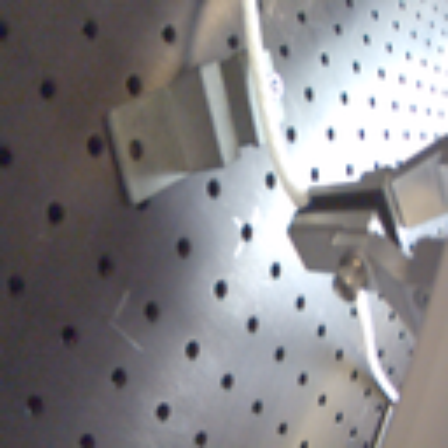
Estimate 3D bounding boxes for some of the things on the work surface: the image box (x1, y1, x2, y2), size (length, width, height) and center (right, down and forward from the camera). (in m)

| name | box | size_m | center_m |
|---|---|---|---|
| gray metal bracket | [108, 52, 259, 203] | [0.050, 0.029, 0.029] | [-0.015, -0.027, 0.140] |

